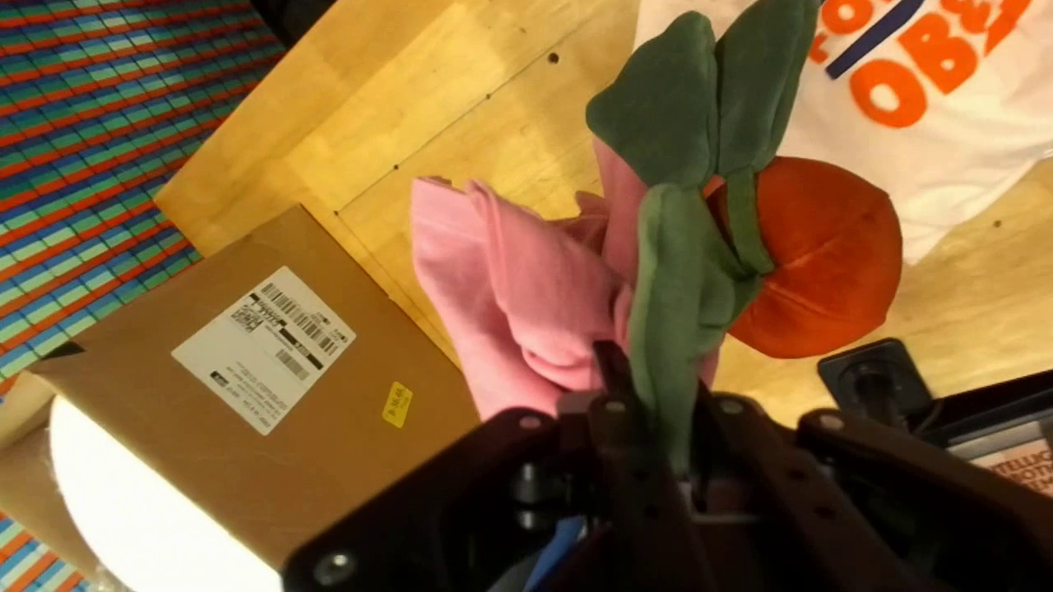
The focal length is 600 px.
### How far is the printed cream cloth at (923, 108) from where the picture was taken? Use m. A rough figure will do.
0.41 meters

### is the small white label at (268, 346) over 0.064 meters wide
yep

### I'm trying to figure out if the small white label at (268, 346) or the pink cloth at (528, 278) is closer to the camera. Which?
the pink cloth

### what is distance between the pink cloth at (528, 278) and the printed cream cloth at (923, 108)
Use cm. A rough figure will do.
37 centimeters

